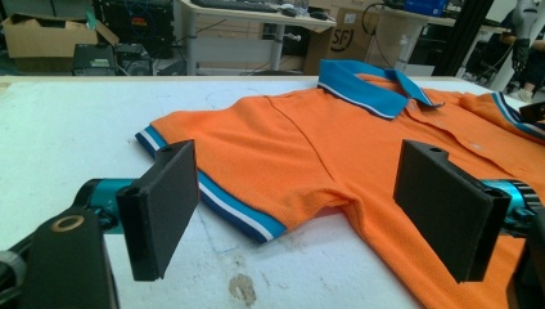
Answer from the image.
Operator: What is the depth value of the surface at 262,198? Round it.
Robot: Roughly 0.18 m from the viewpoint.
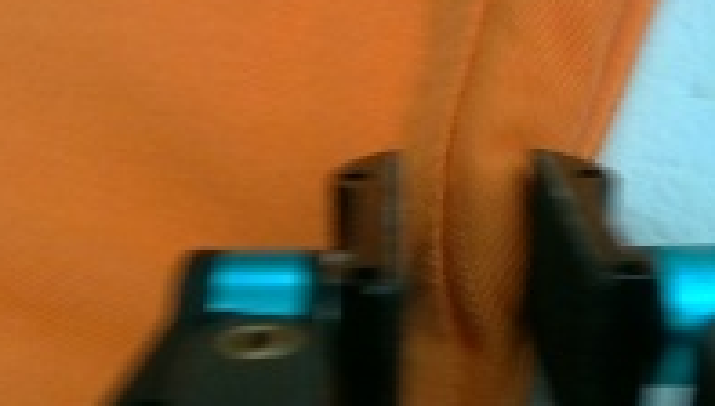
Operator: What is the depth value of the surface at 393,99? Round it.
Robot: Roughly 0.12 m from the viewpoint.
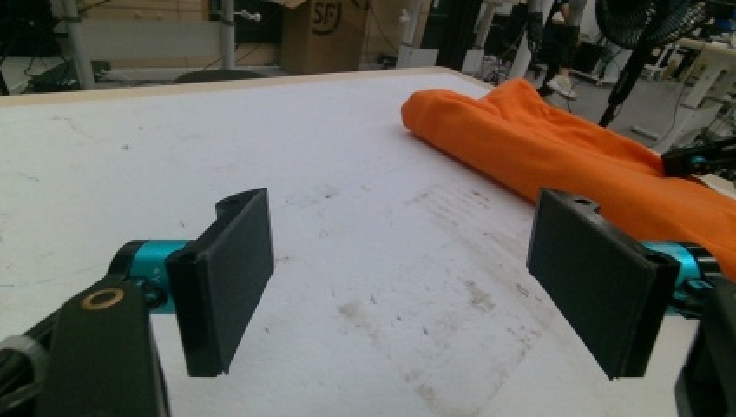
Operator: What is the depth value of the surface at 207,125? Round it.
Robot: Roughly 0.32 m from the viewpoint.
